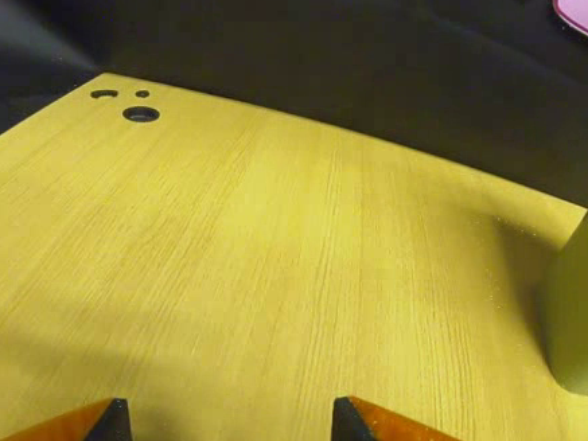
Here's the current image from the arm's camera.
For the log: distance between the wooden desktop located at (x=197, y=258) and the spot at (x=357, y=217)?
Approx. 0.214 meters
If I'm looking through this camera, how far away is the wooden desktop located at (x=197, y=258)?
Approx. 0.387 meters
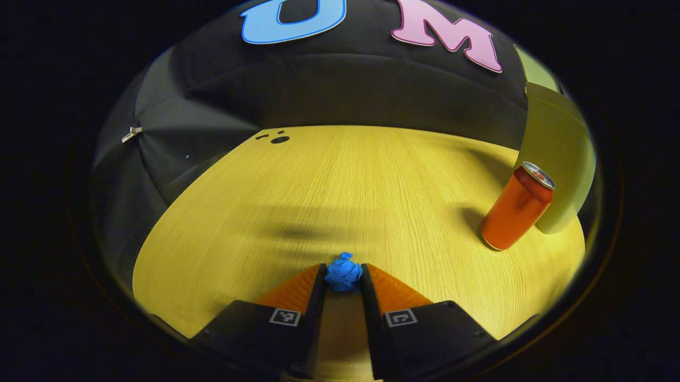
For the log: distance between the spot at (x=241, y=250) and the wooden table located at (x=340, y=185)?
Approx. 0.167 meters
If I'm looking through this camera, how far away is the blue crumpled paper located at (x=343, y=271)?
Approx. 0.120 meters
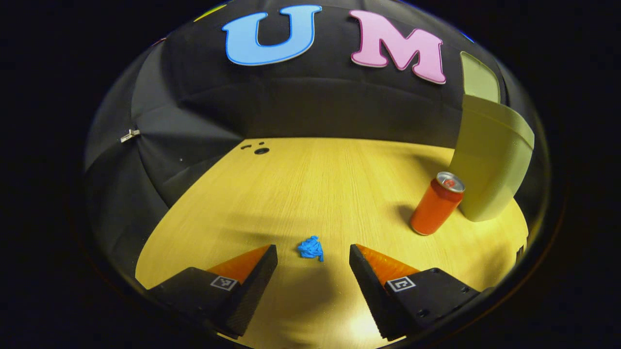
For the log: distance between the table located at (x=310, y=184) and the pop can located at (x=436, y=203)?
Approx. 0.257 meters
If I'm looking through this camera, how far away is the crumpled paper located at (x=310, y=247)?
Approx. 0.189 meters
